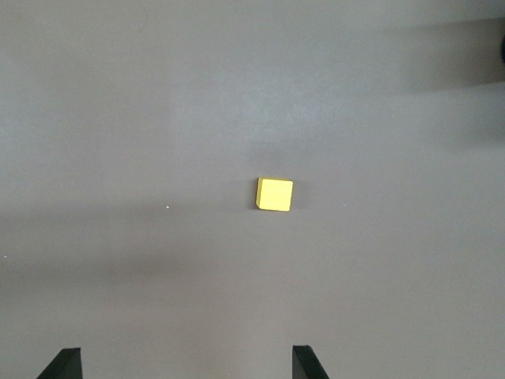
In the photo, the yellow block is found to the right of the gripper.
The forward distance from the fingertips along the gripper's axis to the yellow block is 42.6 centimeters.
